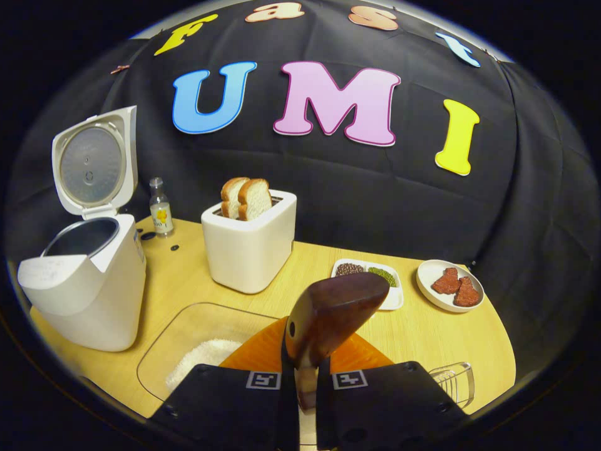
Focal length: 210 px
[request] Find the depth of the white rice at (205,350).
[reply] 207 millimeters.
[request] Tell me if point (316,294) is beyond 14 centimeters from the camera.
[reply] No.
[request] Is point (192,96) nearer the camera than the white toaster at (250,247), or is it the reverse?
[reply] The white toaster at (250,247).
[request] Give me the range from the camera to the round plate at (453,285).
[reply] 361 millimeters.
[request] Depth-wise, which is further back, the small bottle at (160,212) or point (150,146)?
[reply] Point (150,146).
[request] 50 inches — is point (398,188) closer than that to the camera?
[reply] Yes.
